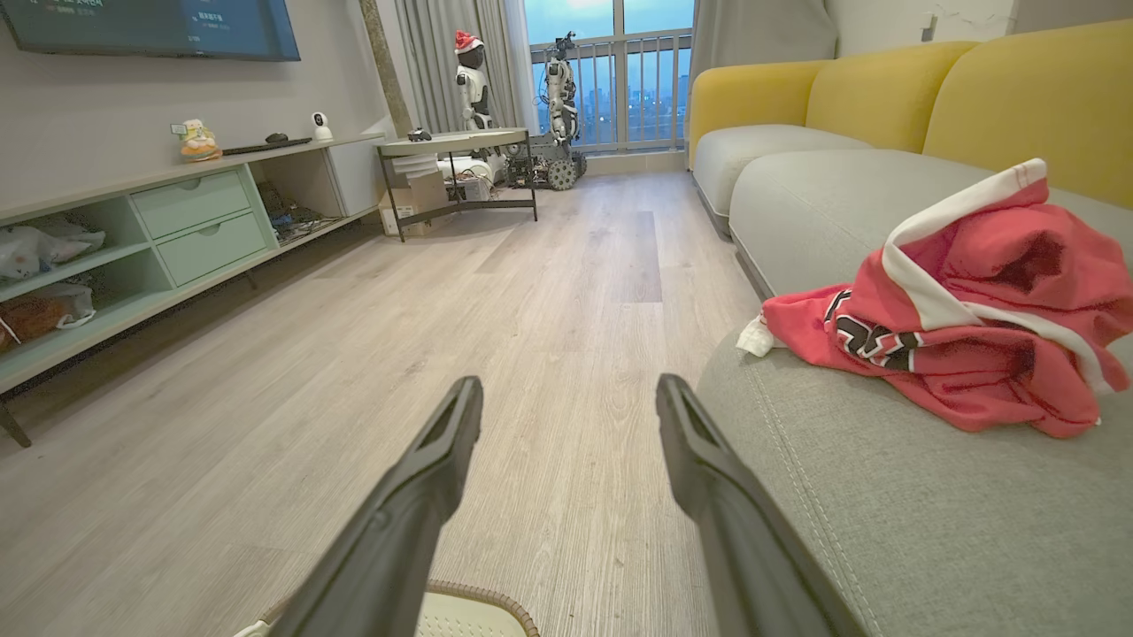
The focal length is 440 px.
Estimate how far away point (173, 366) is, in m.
1.308
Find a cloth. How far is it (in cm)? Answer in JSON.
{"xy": [981, 312], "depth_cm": 28.6}
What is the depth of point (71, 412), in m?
1.133
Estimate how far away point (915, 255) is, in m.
0.324
